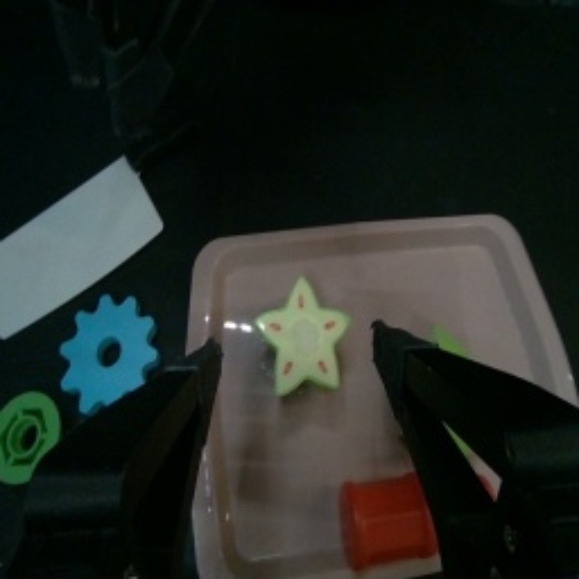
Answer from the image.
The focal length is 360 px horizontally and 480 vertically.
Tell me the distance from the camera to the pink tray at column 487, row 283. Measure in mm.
241

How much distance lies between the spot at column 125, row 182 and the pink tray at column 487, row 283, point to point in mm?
268

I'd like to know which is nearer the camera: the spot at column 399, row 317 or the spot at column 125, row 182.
spot at column 399, row 317

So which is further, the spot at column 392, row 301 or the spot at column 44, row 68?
spot at column 44, row 68

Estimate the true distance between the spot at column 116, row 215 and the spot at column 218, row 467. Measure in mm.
157

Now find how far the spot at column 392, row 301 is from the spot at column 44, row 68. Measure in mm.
342

